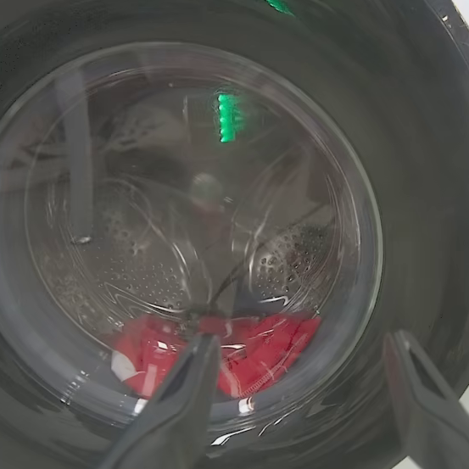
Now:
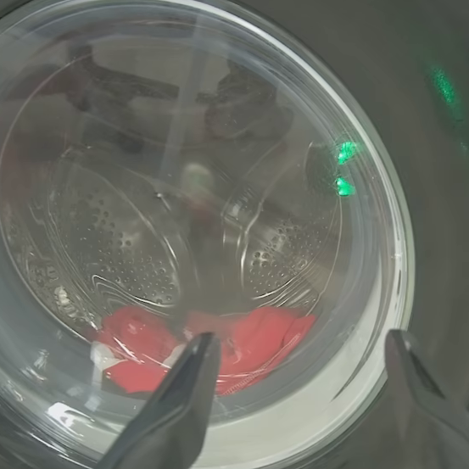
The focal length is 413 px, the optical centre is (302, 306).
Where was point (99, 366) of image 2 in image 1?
[116, 371]
